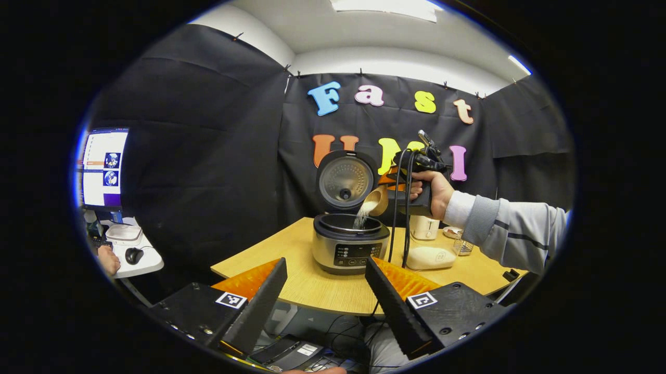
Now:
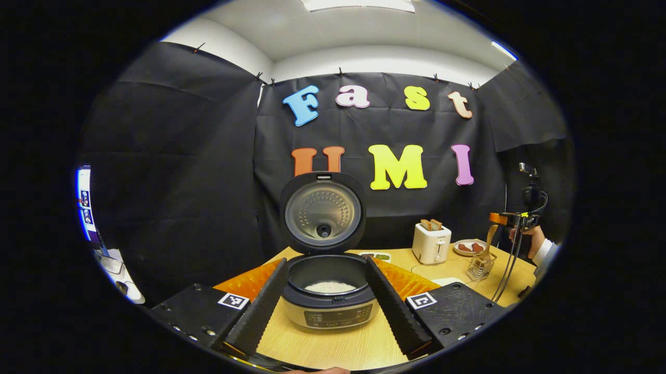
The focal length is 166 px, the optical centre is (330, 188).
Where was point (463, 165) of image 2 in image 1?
[458, 163]
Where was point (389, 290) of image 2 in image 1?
on the gripper
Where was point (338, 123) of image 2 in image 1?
[355, 117]
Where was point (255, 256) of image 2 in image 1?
[270, 226]
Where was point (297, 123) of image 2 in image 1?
[319, 113]
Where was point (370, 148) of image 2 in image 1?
[380, 140]
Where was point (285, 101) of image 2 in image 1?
[310, 92]
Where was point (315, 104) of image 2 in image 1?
[336, 98]
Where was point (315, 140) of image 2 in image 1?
[333, 129]
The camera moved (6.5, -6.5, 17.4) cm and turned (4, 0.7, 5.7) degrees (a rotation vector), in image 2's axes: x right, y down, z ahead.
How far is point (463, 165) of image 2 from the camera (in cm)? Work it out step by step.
In image 1: (458, 163)
Lens distortion: too large to triangulate
Estimated depth ≈ 75.2 cm
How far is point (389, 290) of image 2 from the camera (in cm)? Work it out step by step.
In image 1: it moves with the camera, so can't triangulate
Estimated depth ≈ 8.6 cm
